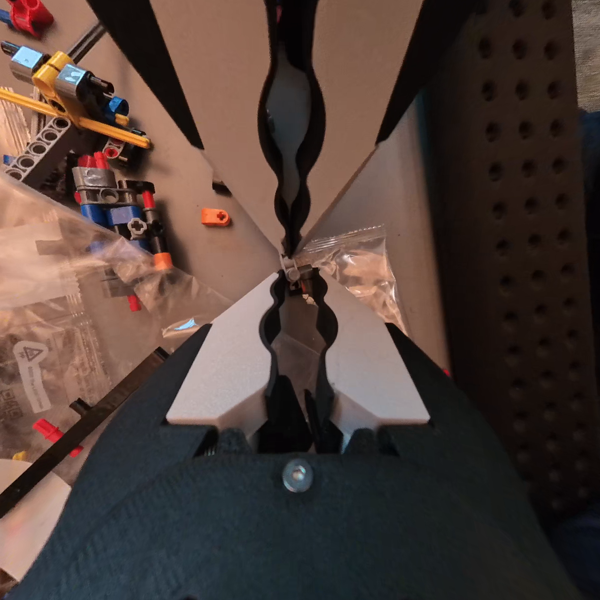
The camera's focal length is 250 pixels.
Which one is closer up, the spot at (202, 480) or the spot at (121, 146)?
A. the spot at (121, 146) B. the spot at (202, 480)
B.
Is the gap between the camera and the spot at (553, 178) smaller than 340 mm?
A. No B. Yes
B.
Where along the depth axis is the spot at (25, 444), counting from the camera?
A. 127 mm B. 62 mm
A.
Which lies at the greater depth: the spot at (335, 232) or the spot at (312, 48)?
A. the spot at (335, 232) B. the spot at (312, 48)
A.
How far back from the lens is the spot at (358, 313)?
A. 37 mm B. 100 mm C. 61 mm
B.
